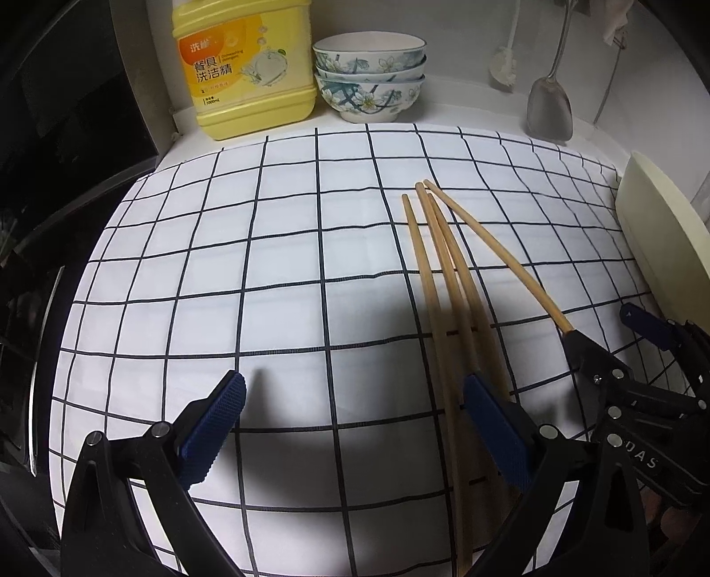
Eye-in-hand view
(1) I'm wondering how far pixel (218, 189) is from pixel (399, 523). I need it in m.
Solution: 0.253 meters
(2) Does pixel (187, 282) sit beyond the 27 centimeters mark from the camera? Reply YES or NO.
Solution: NO
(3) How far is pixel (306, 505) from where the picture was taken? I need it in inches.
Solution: 3.6 inches
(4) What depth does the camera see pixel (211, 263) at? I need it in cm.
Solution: 15.8 centimeters
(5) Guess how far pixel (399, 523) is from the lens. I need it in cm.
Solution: 8.8 centimeters
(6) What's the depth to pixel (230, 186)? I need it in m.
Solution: 0.193 meters
